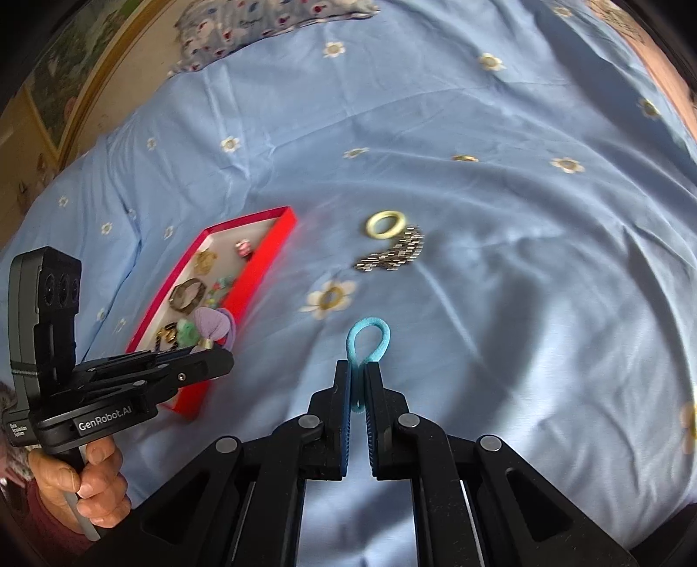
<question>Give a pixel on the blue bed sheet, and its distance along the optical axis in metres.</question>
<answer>(522,261), 0.18 metres</answer>
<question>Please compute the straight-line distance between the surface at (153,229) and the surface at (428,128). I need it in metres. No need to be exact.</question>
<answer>0.86</answer>
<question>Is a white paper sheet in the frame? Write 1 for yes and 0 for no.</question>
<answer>0</answer>
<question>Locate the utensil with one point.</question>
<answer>not in frame</answer>
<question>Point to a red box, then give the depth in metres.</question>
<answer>(261,271), 0.30 metres</answer>
